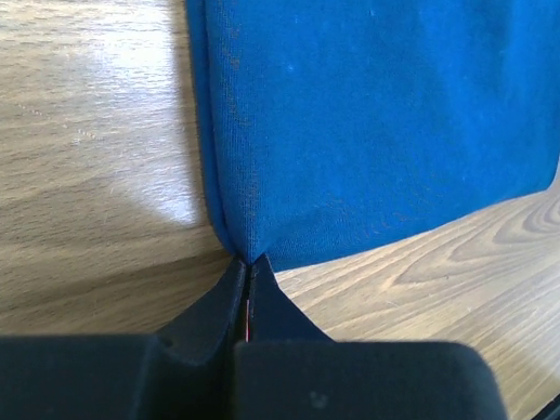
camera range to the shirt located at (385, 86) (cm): 17
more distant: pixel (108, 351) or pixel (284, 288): pixel (284, 288)
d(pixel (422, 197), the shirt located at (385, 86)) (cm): 5
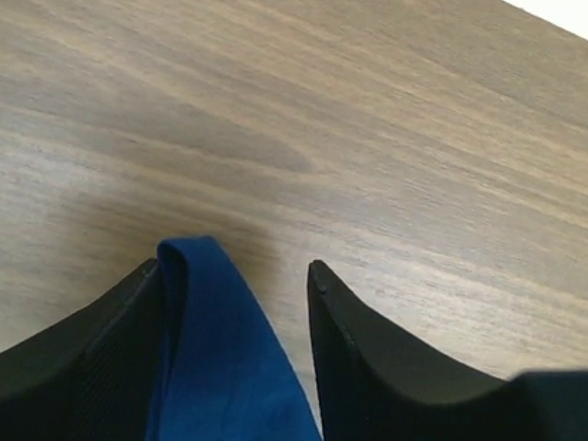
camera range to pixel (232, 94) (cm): 16
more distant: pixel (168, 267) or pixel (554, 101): pixel (554, 101)
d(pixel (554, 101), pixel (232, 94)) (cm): 11
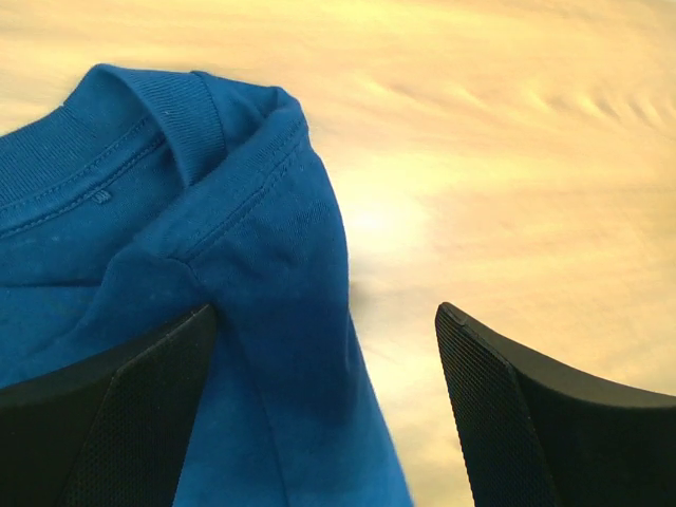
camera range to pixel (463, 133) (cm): 18
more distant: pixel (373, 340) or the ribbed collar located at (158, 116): pixel (373, 340)
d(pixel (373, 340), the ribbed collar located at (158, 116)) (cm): 12
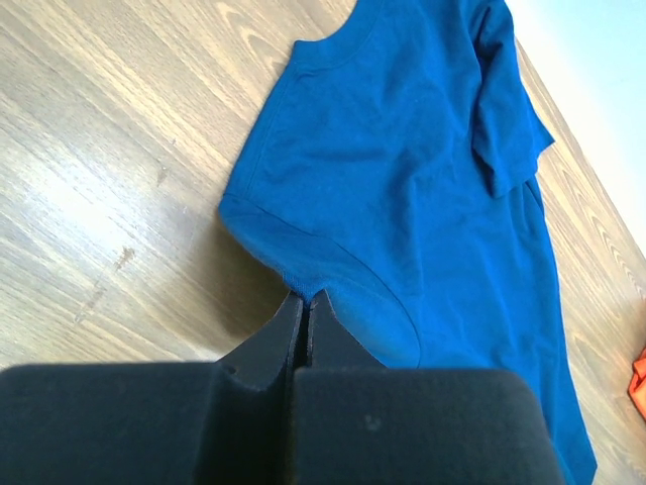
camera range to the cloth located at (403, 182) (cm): 35
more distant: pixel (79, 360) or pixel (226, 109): pixel (226, 109)
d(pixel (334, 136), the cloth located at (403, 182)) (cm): 7
